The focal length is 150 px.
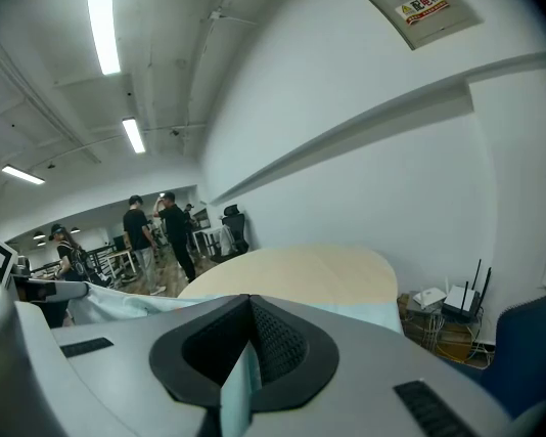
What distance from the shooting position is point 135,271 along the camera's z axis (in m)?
3.333

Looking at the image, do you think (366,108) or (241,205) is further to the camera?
(241,205)

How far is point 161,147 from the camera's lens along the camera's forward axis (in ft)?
10.432

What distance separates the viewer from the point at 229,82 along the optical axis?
167.9 cm

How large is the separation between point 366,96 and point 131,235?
330.9 cm

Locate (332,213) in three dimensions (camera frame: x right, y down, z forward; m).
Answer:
(0.516, -0.044, 1.305)

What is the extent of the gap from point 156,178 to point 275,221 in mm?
3483

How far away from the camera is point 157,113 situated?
2.071 metres

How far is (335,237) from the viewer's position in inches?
52.56

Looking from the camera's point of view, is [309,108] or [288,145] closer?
[309,108]

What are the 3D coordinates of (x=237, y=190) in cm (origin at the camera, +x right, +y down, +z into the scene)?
(-62.5, -49.5, 268.0)

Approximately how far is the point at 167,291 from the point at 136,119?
127.14 inches

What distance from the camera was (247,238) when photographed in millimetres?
2840

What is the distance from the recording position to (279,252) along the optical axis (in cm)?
104.1

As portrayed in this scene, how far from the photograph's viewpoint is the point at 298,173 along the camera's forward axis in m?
1.500

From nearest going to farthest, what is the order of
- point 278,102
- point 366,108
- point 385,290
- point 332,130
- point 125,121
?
point 385,290
point 366,108
point 332,130
point 278,102
point 125,121

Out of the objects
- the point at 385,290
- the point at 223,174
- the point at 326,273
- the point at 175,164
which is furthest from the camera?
the point at 175,164

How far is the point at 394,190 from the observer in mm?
876

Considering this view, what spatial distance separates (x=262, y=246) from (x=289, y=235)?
764mm

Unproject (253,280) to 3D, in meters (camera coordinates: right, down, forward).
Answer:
(-0.092, 0.301, 0.710)

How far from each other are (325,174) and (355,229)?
51.0 cm

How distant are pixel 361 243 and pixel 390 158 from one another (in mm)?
649
